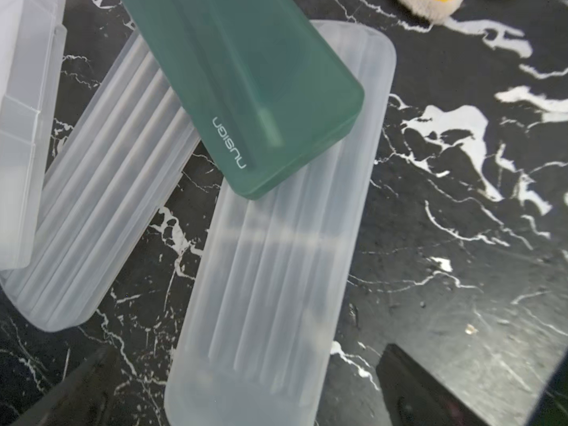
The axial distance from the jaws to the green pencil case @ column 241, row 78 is 72 millimetres.
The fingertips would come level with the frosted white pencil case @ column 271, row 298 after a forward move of 48 millimetres.
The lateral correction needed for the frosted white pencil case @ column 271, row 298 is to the right.
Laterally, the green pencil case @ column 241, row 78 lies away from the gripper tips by 5 millimetres to the left.
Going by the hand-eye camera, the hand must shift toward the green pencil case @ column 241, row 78 up.
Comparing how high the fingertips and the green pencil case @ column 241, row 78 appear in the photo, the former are lower.
